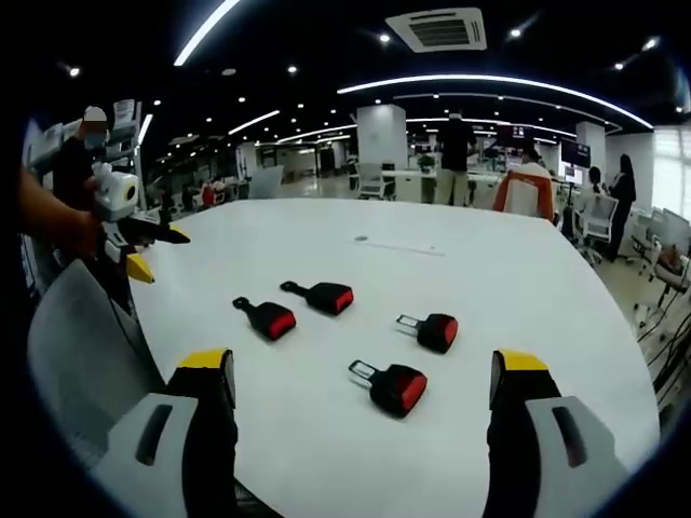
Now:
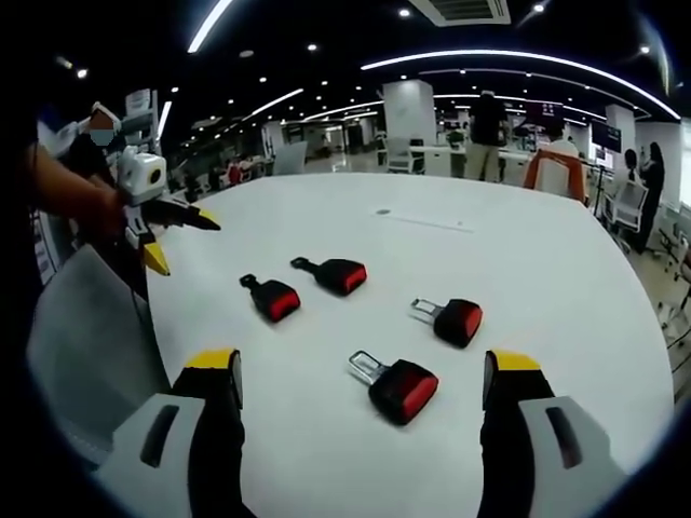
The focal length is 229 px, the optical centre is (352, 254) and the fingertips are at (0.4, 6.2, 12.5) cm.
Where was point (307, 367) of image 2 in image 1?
[310, 377]
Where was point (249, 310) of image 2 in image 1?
[246, 329]
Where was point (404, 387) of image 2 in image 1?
[400, 386]
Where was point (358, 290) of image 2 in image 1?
[347, 310]
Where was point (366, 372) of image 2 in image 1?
[365, 378]
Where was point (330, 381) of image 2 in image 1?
[332, 388]
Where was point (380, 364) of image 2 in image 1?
[376, 370]
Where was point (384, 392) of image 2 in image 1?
[384, 390]
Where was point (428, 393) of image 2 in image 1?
[420, 389]
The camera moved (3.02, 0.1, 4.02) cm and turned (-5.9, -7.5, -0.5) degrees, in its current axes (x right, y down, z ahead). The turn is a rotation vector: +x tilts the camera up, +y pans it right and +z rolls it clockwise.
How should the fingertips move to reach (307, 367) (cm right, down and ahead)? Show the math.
Match in image 1: (310, 377)
Lens distortion: large, but it mostly cancels out here
Without the rotation = (310, 377) rotated by (5.9, 7.5, 0.5) degrees = (341, 346)
Disparity in x = 341 - 307 = 34 px
Pixels from centre = 341 - 352 = -11 px
Depth = (focal length * move right - pixels from centre * move ahead) / disparity = (229 * 3.02 - (-11) * 4.02) / 34 = (691.58 - (-44.22)) / 34 = 735.8 / 34 = 21.6 cm
Right of the camera ~ -4.8 cm
Down from the camera ~ 11.8 cm
From the fingertips = (right, down, depth) - fingertips = (-4.8, 11.8, 21.6) - (0.4, 6.2, 12.5) = (-5.2, 5.6, 9.1) cm
Is that point where the fingertips would close? no
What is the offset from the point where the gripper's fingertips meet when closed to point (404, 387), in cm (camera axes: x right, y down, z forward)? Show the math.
Match in image 1: (400, 386)
Lens distortion: large, but it mostly cancels out here
Without the rotation = (400, 386) rotated by (5.9, 7.5, 0.5) degrees = (428, 361)
Disparity in y = 361 - 387 = -26 px
Pixels from centre = 361 - 254 = 107 px
Depth = (focal length * move down - pixels from centre * move ahead) / disparity = (229 * 0.1 - 107 * 4.02) / (-26) = (22.9 - 430.14) / (-26) = -407.24 / (-26) = 15.7 cm
Right of the camera ~ 4.1 cm
Down from the camera ~ 10.6 cm
From the fingertips = (right, down, depth) - fingertips = (4.1, 10.6, 15.7) - (0.4, 6.2, 12.5) = (3.7, 4.4, 3.2) cm
Is that point where the fingertips would close? no
